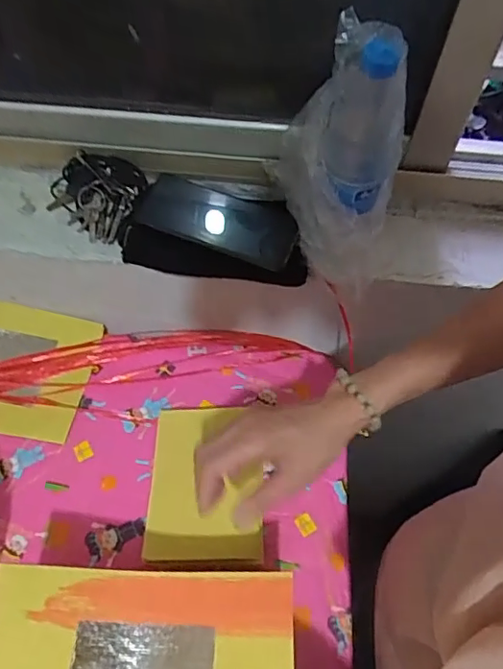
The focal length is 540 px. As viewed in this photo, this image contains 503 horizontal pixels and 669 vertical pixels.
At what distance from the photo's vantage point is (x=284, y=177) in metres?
0.572

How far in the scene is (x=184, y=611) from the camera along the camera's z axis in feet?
1.403

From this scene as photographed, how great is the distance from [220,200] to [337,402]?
30.8 centimetres

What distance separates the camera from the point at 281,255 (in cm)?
63.0

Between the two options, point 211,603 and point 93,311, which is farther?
point 93,311

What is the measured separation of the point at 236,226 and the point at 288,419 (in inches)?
10.70

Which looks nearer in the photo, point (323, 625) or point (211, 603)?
point (211, 603)

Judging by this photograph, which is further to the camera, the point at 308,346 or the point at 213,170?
the point at 308,346

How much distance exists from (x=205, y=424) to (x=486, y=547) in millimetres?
327

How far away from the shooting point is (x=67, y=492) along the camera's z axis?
1.926ft

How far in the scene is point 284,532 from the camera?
1.881 feet

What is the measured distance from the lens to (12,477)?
1.950 ft

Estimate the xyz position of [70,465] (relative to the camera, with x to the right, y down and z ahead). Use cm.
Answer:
(-20.1, 14.5, 60.3)

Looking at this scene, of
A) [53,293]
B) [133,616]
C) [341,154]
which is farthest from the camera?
[53,293]

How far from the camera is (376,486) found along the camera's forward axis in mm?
1033

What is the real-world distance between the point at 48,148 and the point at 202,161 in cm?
17.3

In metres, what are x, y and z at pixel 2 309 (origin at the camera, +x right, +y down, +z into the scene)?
(-0.312, -0.031, 0.680)

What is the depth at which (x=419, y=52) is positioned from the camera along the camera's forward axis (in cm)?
57.6

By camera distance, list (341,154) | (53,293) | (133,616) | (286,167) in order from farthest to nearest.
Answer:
(53,293) → (286,167) → (341,154) → (133,616)

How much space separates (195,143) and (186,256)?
0.418 ft

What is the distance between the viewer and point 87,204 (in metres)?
0.610

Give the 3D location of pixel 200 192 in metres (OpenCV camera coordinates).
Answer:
(-0.060, -0.165, 0.630)

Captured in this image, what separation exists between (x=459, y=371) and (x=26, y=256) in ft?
1.519
